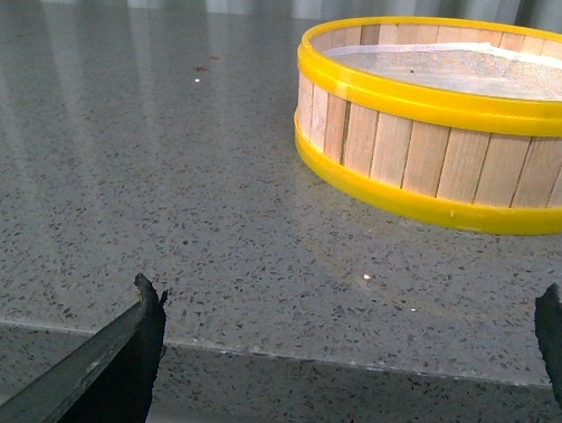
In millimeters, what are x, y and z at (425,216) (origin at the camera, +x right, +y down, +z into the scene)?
(73, 3, 222)

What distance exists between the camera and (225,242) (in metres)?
0.210

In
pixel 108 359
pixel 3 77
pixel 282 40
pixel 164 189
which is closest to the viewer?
pixel 108 359

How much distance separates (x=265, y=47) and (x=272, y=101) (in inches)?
8.33

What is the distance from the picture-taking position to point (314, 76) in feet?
0.798

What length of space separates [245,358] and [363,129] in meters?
0.127

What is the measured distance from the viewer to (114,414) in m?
0.080

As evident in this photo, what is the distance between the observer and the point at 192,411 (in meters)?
0.178

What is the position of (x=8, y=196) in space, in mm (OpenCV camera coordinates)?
(-144, -8, 243)

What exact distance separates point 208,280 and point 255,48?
16.91 inches

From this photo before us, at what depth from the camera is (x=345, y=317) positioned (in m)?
0.171

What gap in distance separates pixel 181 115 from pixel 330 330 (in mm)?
237

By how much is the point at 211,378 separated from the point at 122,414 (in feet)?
0.283

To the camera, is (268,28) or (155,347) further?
(268,28)

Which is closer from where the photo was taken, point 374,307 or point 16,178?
point 374,307

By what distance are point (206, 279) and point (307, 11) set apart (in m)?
0.651

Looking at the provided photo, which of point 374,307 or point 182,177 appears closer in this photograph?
point 374,307

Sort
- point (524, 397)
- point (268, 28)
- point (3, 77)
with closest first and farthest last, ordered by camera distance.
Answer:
point (524, 397), point (3, 77), point (268, 28)

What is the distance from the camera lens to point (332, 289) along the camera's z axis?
18.4 cm

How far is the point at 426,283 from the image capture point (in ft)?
0.613

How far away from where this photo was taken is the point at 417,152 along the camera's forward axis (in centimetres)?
21.0

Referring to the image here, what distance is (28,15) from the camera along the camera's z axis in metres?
0.710

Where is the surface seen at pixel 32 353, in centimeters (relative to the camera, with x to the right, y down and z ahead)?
(-9.4, 5.4, 17.3)
